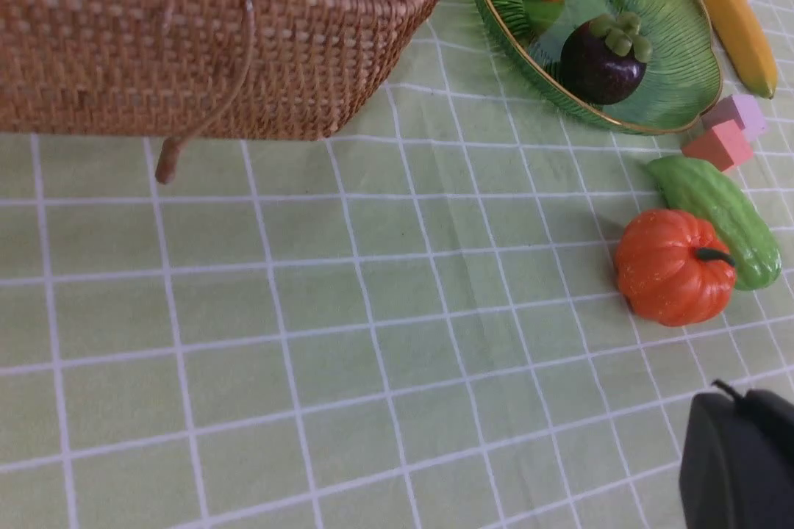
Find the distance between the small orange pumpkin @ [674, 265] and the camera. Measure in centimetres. ~42.5cm
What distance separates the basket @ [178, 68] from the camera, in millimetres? ~290mm
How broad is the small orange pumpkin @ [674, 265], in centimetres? ~7.9cm
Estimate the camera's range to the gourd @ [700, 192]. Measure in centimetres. ~48.7cm
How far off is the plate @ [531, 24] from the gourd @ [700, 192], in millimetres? ~182mm
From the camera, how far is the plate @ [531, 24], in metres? ~0.515m
